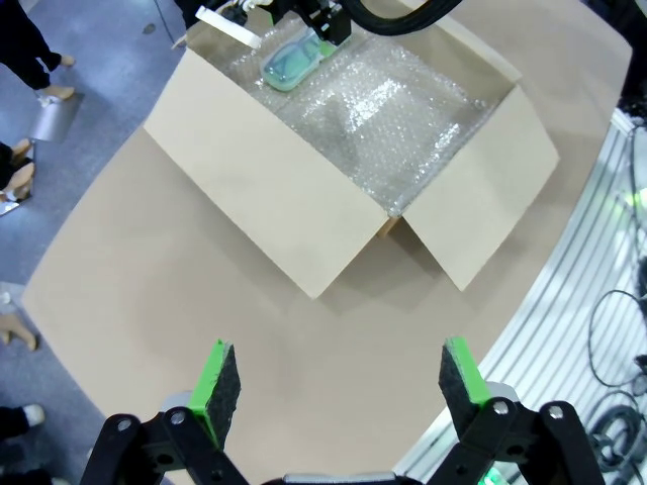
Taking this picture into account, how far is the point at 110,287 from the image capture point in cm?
46.1

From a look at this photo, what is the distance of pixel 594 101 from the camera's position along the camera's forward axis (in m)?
0.50

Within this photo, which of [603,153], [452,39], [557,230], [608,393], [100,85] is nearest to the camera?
[452,39]

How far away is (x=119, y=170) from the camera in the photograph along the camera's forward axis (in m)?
0.49

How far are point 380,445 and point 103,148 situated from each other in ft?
5.64

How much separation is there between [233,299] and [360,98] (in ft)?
1.07

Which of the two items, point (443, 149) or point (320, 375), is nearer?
point (320, 375)

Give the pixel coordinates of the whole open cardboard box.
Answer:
(264, 172)

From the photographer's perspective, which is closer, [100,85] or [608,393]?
[608,393]

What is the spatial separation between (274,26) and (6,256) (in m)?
1.87

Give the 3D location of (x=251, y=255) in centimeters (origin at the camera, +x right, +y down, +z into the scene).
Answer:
(-9.2, 0.9, 46.4)

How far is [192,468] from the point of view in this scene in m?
0.07

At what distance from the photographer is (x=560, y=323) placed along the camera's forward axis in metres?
0.57

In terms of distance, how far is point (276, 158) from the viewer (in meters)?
0.39

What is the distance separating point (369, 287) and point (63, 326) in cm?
45.9

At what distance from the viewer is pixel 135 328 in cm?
45.0

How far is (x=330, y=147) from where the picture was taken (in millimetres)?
478

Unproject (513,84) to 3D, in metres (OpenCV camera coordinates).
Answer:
(0.245, -0.211, 0.397)
